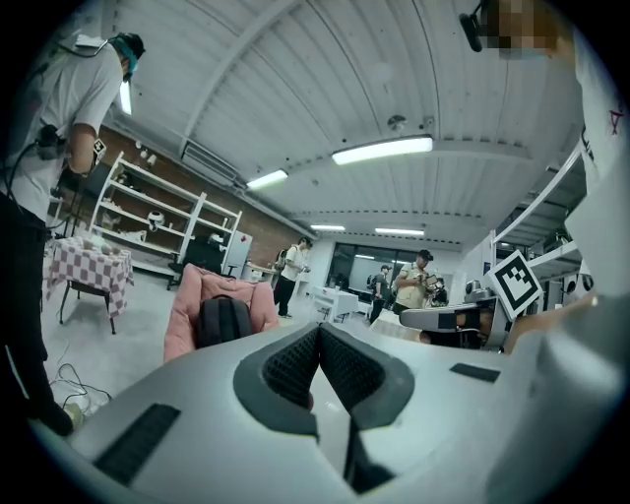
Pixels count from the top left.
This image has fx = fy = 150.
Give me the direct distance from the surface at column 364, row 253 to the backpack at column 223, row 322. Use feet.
Best guess: 17.6 feet.
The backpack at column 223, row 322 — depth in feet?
The depth is 2.0 feet.
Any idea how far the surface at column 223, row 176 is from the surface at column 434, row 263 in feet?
I'd say 21.1 feet.
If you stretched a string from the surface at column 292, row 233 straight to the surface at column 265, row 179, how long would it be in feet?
Somewhere around 10.7 feet.
